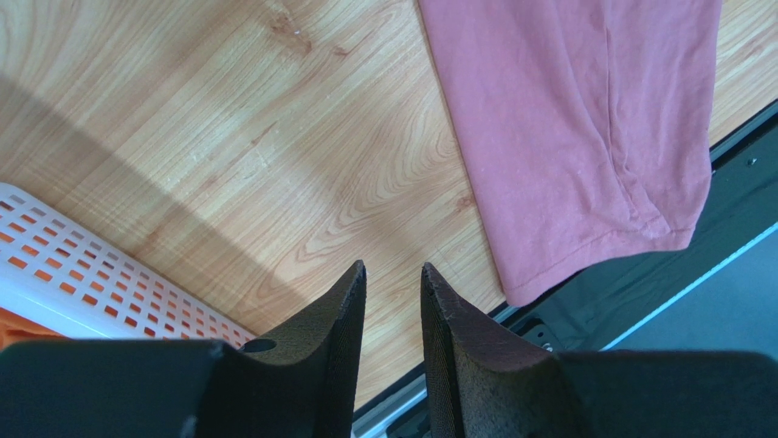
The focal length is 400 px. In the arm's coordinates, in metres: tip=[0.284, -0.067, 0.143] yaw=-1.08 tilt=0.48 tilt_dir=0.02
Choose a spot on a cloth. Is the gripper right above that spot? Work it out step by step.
Cloth: at (576, 76)
Spot straight below the gripper: (348, 164)
Offset right in the picture ~ 0.167 m
Offset up in the picture ~ 0.055 m
Picture right, in the arm's axes = (cos(yaw), sin(yaw)) = (cos(-1.08), sin(-1.08)) = (0.471, -0.882)
Picture up, in the arm's axes = (-sin(yaw), cos(yaw)) = (0.882, 0.471)
Move = offset right * picture right + offset up * picture up = 0.167 * (0.471, -0.882) + 0.055 * (0.882, 0.471) = (0.127, -0.121) m
Target = tip + move = (0.284, -0.067) + (0.127, -0.121) = (0.411, -0.188) m
Length of the move = sqrt(0.127**2 + (-0.121)**2) = 0.175 m
Lined up (within 0.02 m)? 0.175 >= 0.02, so no
